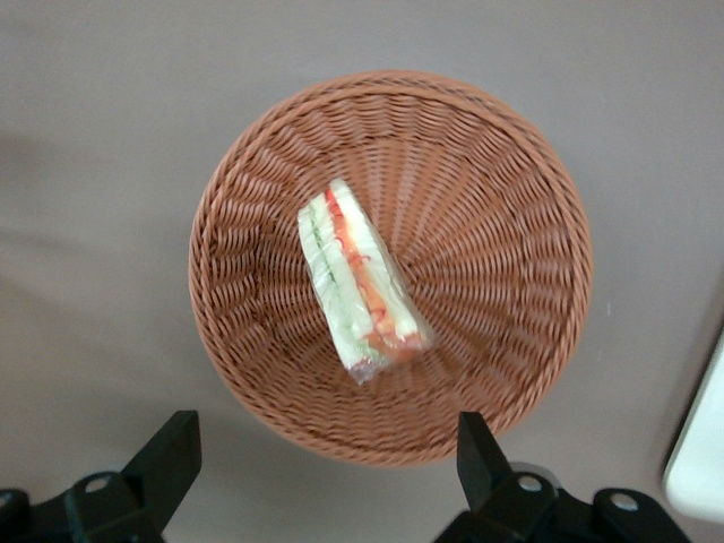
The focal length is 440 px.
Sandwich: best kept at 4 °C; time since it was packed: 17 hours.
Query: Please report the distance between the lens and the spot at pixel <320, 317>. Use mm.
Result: Approximately 363 mm
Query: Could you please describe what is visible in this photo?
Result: A wrapped sandwich with white bread and a red and green filling lies in a woven reddish-brown basket on a plain grey surface. Two black gripper fingers reach in from the bottom edge, and part of a white object with a rounded corner shows at the right.
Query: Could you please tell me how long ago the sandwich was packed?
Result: 17 hours ago
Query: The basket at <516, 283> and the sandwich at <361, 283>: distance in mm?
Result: Approximately 151 mm
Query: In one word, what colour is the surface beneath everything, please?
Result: Grey
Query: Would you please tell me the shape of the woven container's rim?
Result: Round, roughly circular
